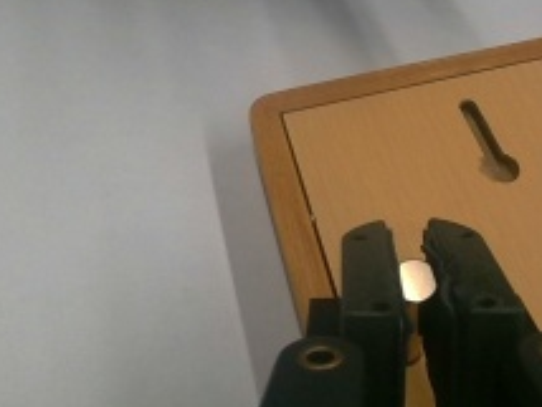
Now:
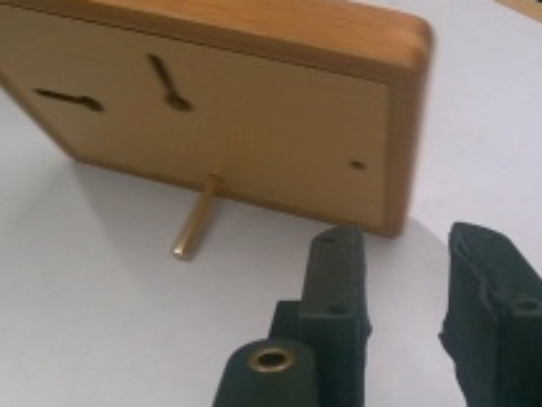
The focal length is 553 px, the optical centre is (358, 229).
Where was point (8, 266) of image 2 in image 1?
[99, 268]
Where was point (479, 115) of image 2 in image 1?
out of view
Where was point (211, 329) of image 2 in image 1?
out of view
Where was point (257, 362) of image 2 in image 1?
on the gripper
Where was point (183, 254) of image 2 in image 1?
hidden
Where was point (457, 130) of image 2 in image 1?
out of view
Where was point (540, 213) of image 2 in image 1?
out of view
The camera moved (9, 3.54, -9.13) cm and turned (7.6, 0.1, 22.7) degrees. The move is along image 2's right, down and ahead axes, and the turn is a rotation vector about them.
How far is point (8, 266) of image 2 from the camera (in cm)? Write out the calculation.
In image 1: (99, 268)
Lens distortion: small
Corrected for the turn = (99, 268) rotated by (-7.6, -0.1, -22.7) degrees = (141, 442)
Parallax in y = 442 - 266 = 176 px
Pixels from centre = 442 - 229 = 213 px
Depth = (focal length · move down - pixels from centre · move ahead) / parallax = (553 · 3.54 - 213 · (-9.13)) / 176 = (1957.62 - (-1944.69)) / 176 = 3902.31 / 176 = 22.2 cm
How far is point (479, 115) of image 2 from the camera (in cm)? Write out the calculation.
In image 1: out of view, so can't triangulate
Depth by eye ≈ 35.2 cm
